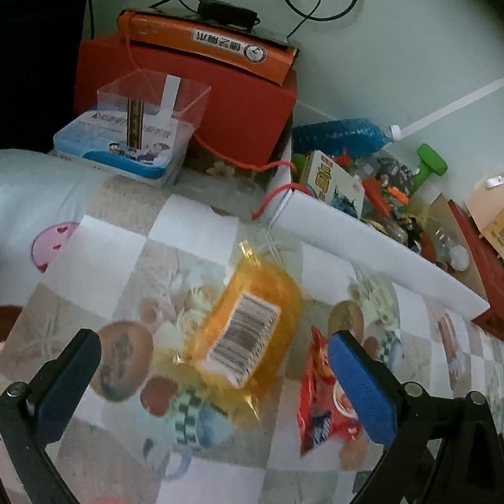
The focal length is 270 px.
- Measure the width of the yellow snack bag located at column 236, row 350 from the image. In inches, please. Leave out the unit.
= 2
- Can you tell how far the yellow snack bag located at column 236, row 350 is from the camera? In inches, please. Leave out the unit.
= 5
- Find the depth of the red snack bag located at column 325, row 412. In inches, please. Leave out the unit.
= 5
